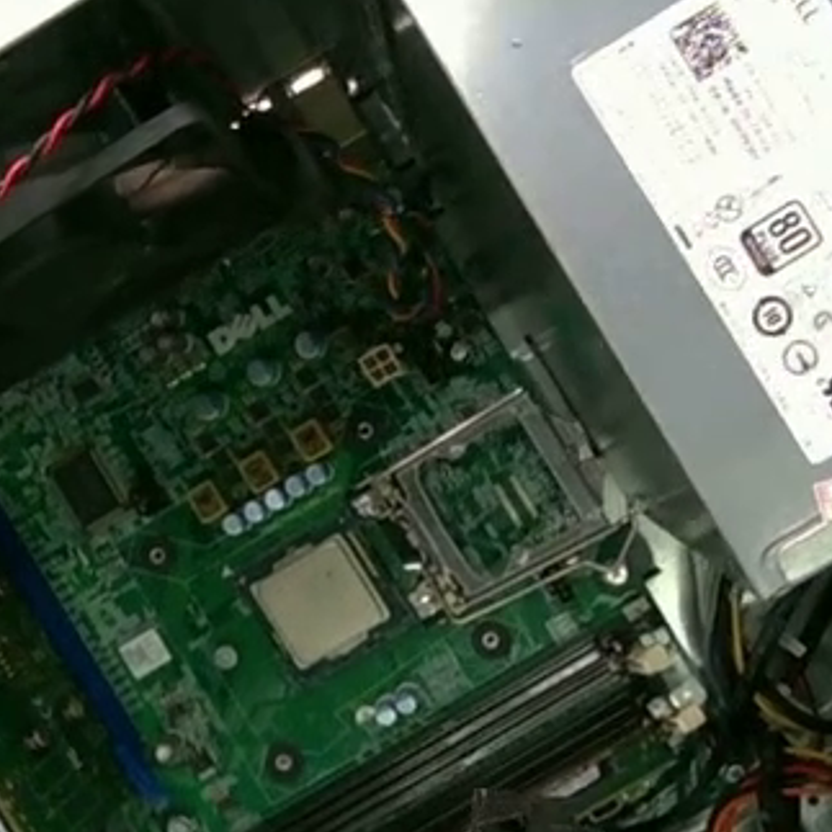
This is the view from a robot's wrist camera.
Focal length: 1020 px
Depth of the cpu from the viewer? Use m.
0.310 meters
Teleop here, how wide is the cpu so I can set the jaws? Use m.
0.033 meters
